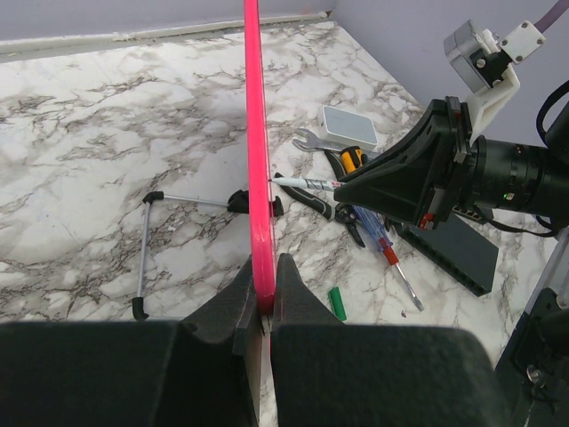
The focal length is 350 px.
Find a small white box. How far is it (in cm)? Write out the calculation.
Position in the image: (344, 128)
Endpoints: (319, 121), (376, 137)
Span in pixels = sqrt((376 - 319)**2 + (137 - 121)**2) = 59 px
Actual span ~ 10.7 cm
Distance from the camera = focal length * actual span / span in pixels = 350 * 10.7 / 59 = 63.5 cm
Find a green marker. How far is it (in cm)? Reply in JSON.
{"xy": [334, 297], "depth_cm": 43.2}
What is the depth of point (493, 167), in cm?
27.1
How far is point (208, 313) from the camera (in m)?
0.08
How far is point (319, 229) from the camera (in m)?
0.49
